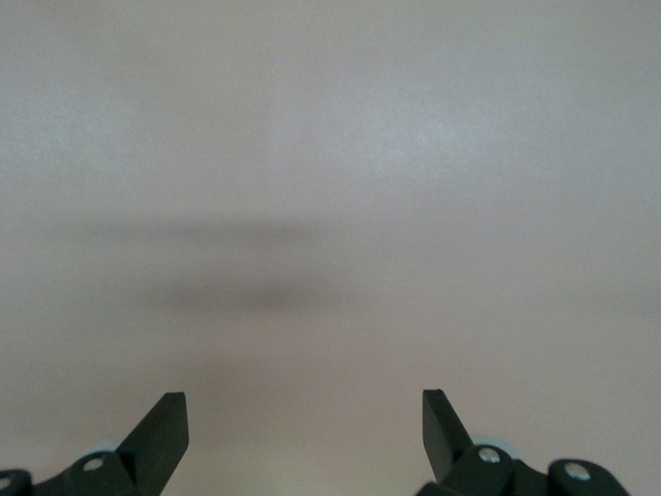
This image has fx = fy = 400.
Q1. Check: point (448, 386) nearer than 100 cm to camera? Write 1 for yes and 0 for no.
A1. 1

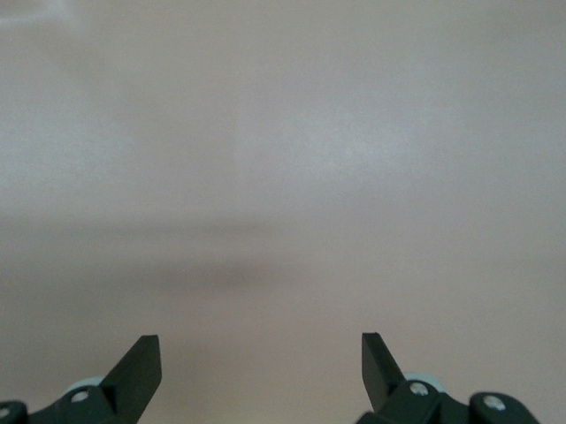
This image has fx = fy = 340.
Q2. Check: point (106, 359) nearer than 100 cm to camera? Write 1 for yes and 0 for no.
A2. 1

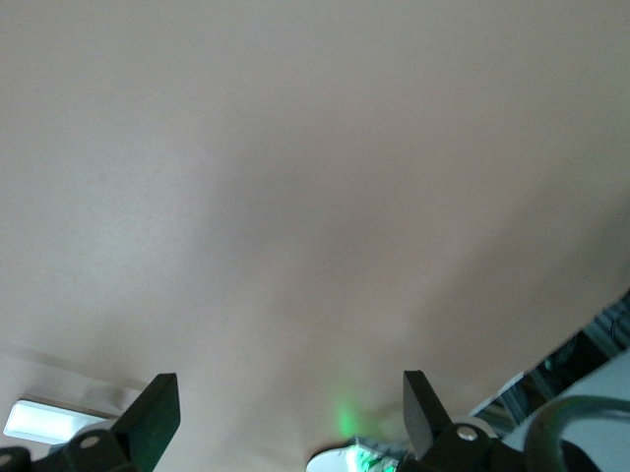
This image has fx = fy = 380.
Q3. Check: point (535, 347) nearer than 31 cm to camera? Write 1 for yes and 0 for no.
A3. 0

